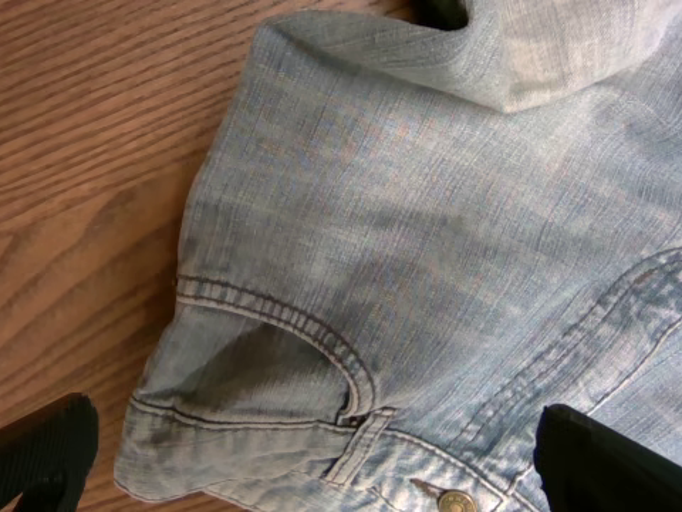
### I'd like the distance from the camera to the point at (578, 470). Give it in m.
0.083 meters

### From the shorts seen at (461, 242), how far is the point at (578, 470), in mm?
125 millimeters

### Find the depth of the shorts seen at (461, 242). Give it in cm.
20.0 centimeters

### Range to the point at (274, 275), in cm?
19.2 centimeters

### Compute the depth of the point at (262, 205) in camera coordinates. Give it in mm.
187 millimeters

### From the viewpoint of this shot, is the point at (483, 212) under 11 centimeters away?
No

